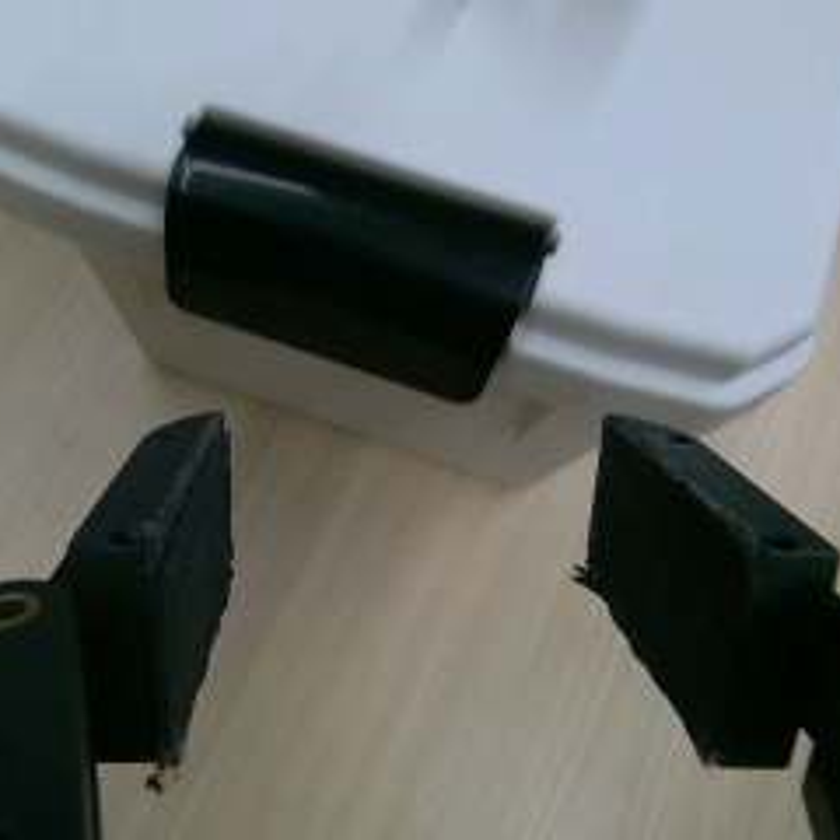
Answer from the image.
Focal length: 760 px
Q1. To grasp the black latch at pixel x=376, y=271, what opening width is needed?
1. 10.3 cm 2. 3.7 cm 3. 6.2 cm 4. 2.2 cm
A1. 2. 3.7 cm

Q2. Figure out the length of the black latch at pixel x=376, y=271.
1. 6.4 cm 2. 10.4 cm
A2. 1. 6.4 cm

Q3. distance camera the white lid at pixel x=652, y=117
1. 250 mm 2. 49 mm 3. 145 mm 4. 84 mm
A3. 3. 145 mm

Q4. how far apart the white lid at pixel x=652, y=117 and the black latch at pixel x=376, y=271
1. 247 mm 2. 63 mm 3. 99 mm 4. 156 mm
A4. 2. 63 mm

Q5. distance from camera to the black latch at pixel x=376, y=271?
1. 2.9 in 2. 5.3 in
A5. 2. 5.3 in

